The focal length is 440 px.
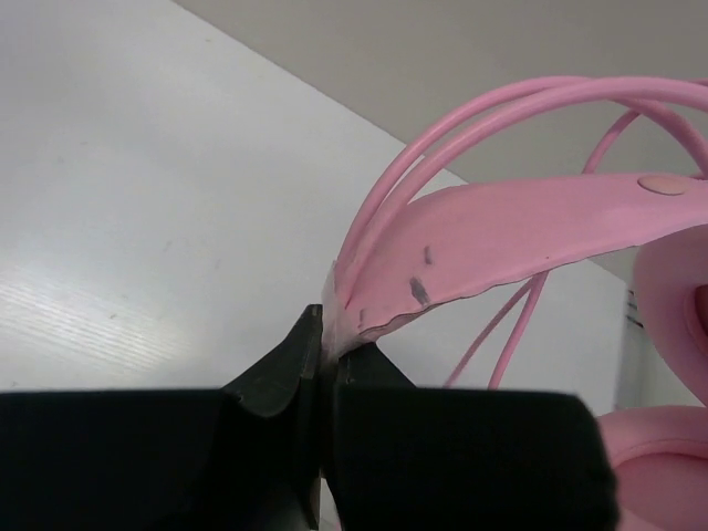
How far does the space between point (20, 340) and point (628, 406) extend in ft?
3.134

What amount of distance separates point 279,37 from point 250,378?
620 millimetres

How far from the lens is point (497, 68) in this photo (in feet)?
1.696

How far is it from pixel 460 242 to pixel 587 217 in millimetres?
31

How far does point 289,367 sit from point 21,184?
1.787 feet

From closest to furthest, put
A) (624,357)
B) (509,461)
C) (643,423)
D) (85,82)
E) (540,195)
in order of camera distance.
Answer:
(509,461)
(540,195)
(643,423)
(85,82)
(624,357)

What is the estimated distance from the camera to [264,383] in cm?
8.3

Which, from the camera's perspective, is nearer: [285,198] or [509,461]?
[509,461]

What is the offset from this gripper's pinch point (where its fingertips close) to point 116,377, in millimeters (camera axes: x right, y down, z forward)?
(-260, 105, 333)

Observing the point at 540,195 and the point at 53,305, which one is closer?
the point at 540,195

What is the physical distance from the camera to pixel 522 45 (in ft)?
1.568

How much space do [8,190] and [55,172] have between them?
0.051 metres

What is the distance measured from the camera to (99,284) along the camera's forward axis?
49.4 centimetres

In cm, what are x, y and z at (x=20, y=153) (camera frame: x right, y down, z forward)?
(-38.0, -13.2, 48.9)

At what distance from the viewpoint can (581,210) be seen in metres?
0.107

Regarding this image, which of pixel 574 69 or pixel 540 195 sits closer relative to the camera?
pixel 540 195

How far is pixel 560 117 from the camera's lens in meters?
0.552

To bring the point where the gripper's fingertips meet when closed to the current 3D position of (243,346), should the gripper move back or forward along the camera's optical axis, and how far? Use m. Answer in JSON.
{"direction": "forward", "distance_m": 0.396}

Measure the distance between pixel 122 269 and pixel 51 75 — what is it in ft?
0.826

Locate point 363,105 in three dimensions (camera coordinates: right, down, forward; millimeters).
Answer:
(14, -251, 664)

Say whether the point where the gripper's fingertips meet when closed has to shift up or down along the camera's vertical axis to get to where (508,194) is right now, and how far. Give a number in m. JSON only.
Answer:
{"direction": "up", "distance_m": 0.037}

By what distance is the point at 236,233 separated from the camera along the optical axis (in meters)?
0.571

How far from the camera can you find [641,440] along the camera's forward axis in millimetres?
183

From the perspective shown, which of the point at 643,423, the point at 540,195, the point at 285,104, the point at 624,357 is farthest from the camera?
the point at 624,357

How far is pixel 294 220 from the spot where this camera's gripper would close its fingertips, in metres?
0.473

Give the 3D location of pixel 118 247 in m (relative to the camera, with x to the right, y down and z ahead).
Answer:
(-0.278, -0.026, 0.511)

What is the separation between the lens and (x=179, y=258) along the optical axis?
1.760 ft
